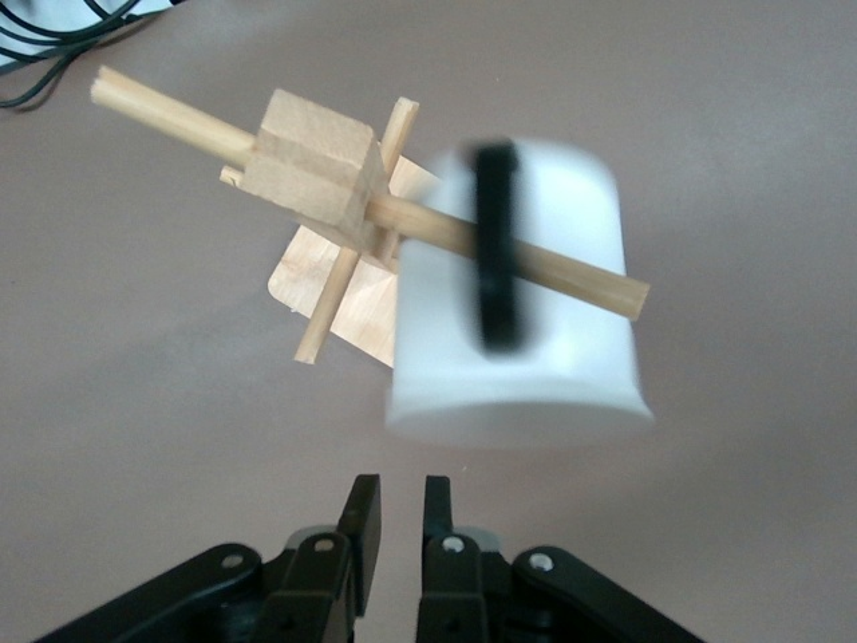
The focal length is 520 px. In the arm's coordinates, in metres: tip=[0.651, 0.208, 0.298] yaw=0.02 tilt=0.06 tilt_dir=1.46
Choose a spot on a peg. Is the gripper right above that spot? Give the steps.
Peg: at (577, 276)
Where the gripper would land: (419, 388)
Error right in the image: about 0.049 m
Error up in the image: about 0.074 m
Image right, in the arm's axes = (cos(yaw), sin(yaw)) = (cos(0.02), sin(0.02)) = (1.000, 0.020)
Image up, in the arm's axes = (-sin(yaw), cos(yaw)) = (-0.020, 1.000)
Move = error right * image right + error up * image up = 0.049 * (1.000, 0.020) + 0.074 * (-0.020, 1.000) = (0.048, 0.075) m
Target = tip + move = (0.651, 0.208) + (0.048, 0.075) = (0.699, 0.283) m
Length of the move = sqrt(0.048^2 + 0.075^2) = 0.089 m
Lined up (within 0.02 m)? 0.089 >= 0.02, so no
